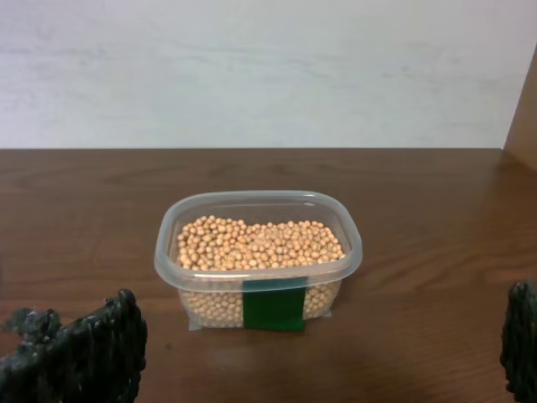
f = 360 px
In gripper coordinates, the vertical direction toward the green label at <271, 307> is down.
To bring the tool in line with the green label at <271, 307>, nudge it left.
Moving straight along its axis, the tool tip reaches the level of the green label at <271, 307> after 0.142 m.
